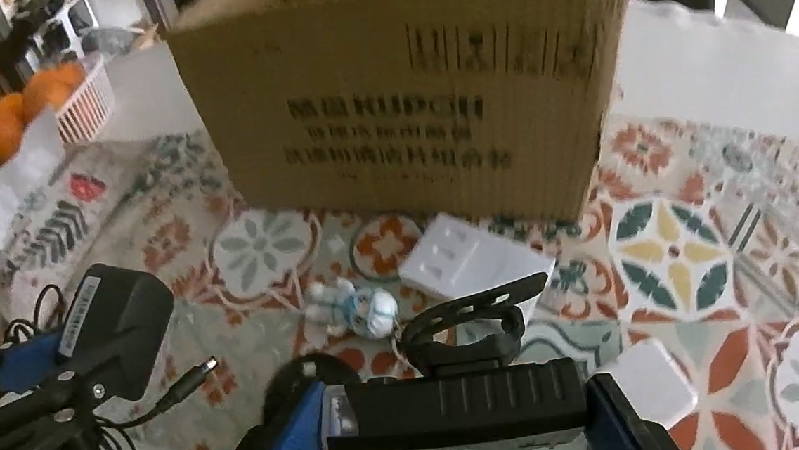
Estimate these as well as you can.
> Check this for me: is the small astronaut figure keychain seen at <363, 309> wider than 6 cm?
no
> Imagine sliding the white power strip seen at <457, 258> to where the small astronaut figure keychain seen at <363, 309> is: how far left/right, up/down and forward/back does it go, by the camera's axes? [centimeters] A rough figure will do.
left 5 cm / down 3 cm / back 2 cm
